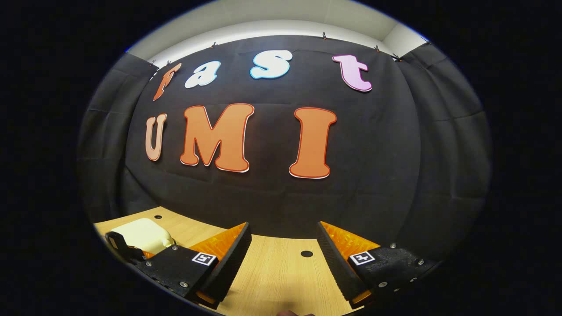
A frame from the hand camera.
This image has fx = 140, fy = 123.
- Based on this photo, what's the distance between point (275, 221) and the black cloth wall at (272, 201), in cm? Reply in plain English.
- The actual distance between point (275, 221) and the black cloth wall at (272, 201) is close to 12.0 cm.
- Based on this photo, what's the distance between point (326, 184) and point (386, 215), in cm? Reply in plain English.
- The actual distance between point (326, 184) and point (386, 215) is close to 41.2 cm.
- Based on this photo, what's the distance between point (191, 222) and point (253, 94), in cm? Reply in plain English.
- The actual distance between point (191, 222) and point (253, 94) is close to 80.6 cm.
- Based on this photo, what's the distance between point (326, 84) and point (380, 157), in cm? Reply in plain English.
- The actual distance between point (326, 84) and point (380, 157) is close to 43.5 cm.
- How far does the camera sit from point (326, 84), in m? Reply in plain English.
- Point (326, 84) has a depth from the camera of 0.507 m.
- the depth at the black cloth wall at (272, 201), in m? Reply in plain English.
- Looking through the camera, the black cloth wall at (272, 201) is about 0.552 m away.
